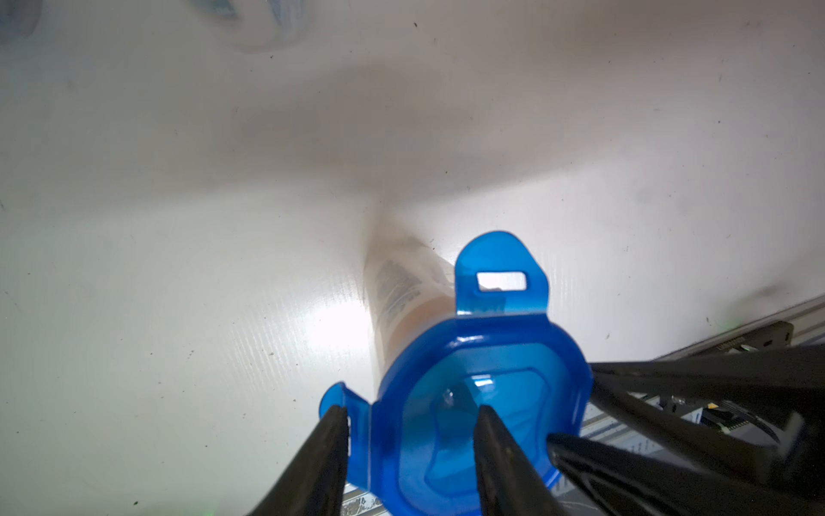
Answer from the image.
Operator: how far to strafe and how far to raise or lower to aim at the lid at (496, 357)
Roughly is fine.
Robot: Shift 1 in to the right and 1 in up.
